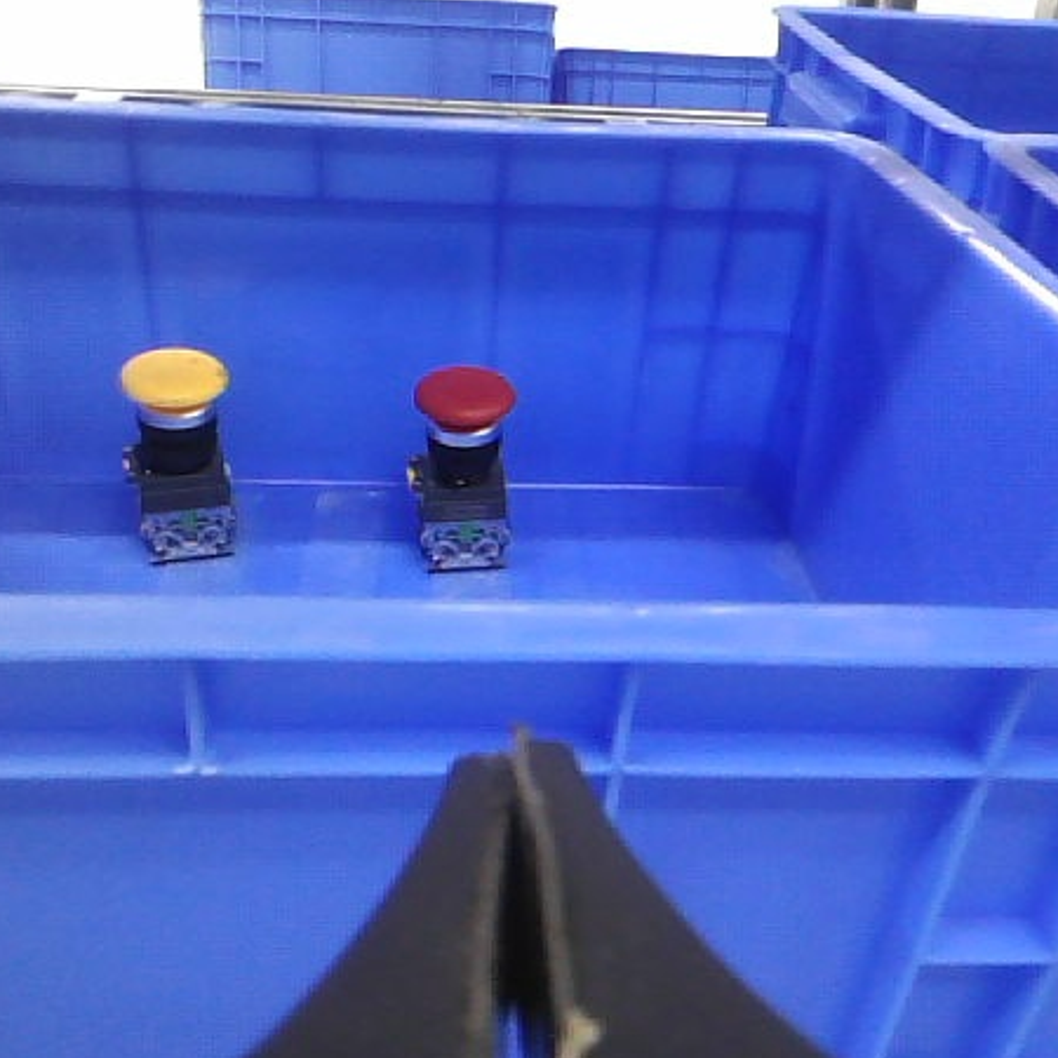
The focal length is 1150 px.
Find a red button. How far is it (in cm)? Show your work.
Pixel: (464, 398)
Endpoints: (417, 399), (516, 399)
Size in the image = 516 - 417 = 99 px
Physical size ≈ 3.6 cm
Distance = focal length · physical size / size in the image = 1150 · 3.6 / 99 = 41.8 cm
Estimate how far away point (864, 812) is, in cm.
19.7
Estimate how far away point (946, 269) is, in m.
0.35
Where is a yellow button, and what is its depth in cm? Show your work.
Pixel: (172, 379)
Endpoints: (121, 380), (226, 380)
Size in the image = 226 - 121 = 105 px
Physical size ≈ 3.6 cm
Distance = focal length · physical size / size in the image = 1150 · 3.6 / 105 = 39.4 cm
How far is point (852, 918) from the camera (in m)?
0.21
